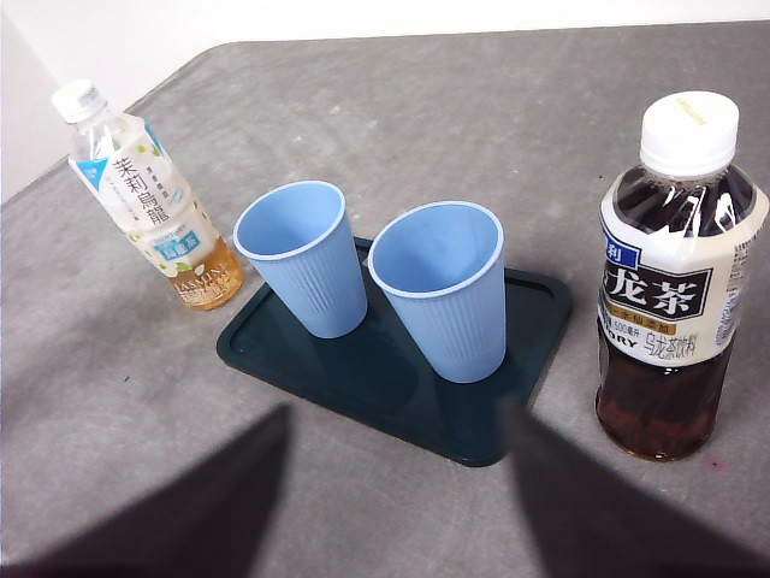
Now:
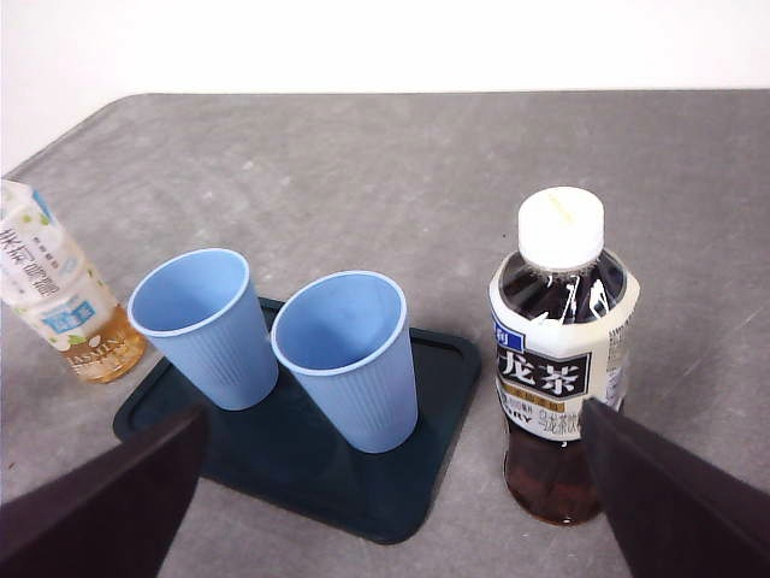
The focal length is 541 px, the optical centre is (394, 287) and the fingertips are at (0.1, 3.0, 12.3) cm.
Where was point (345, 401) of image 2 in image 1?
[437, 326]
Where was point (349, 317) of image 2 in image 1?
[441, 248]
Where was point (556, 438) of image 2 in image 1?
[662, 364]
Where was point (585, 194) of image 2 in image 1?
[719, 98]
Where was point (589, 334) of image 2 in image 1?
[714, 247]
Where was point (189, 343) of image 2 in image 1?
[289, 268]
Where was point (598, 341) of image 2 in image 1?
[722, 255]
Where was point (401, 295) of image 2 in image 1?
[497, 225]
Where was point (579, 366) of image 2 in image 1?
[697, 284]
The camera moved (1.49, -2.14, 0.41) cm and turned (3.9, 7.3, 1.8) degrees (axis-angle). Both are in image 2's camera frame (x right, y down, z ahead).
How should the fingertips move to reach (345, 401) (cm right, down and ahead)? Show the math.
In image 1: (437, 326)
Lens distortion: small
Without the rotation = (437, 326) rotated by (-3.9, -7.3, -1.8) degrees = (370, 363)
Parallax in y = 363 - 401 = -38 px
Pixels from centre = 363 - 287 = 76 px
Depth = (focal length * move down - pixels from centre * move ahead) / parallax = (541 * (-2.14) - 76 * 0.41) / (-38) = (-1157.74 - 31.16) / (-38) = -1188.9 / (-38) = 31.3 cm
Right of the camera = (x - centre x) * depth / focal length = (345 - 394) * 31.3 / 541 = -2.8 cm
Down from the camera = (y - centre y) * depth / focal length = (401 - 287) * 31.3 / 541 = 6.6 cm
From the fingertips = (right, down, depth) - fingertips = (-2.8, 6.6, 31.3) - (0.1, 3.0, 12.3) = (-2.9, 3.6, 19.0) cm
Between the fingers? no
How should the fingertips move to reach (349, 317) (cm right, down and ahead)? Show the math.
In image 1: (441, 248)
Lens distortion: small
Without the rotation = (441, 248) rotated by (-3.9, -7.3, -1.8) degrees = (371, 285)
Parallax in y = 285 - 317 = -32 px
Pixels from centre = 285 - 287 = -2 px
Depth = (focal length * move down - pixels from centre * move ahead) / parallax = (541 * (-2.14) - (-2) * 0.41) / (-32) = (-1157.74 - (-0.82)) / (-32) = -1156.92 / (-32) = 36.2 cm
Right of the camera = (x - centre x) * depth / focal length = (349 - 394) * 36.2 / 541 = -3.0 cm
Down from the camera = (y - centre y) * depth / focal length = (317 - 287) * 36.2 / 541 = 2.0 cm
From the fingertips = (right, down, depth) - fingertips = (-3.0, 2.0, 36.2) - (0.1, 3.0, 12.3) = (-3.1, -1.0, 23.9) cm
Between the fingers? no
